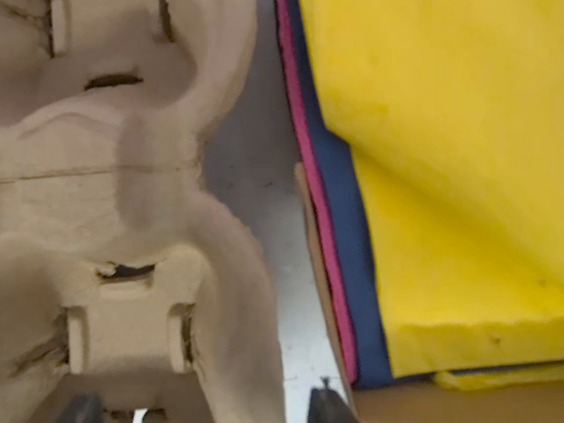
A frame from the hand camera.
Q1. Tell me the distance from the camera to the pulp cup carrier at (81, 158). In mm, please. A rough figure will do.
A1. I'd estimate 109 millimeters.

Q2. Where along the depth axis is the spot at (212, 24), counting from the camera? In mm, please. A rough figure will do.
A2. Somewhere near 110 millimeters.

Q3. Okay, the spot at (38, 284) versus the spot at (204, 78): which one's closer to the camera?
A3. The spot at (204, 78) is nearer.

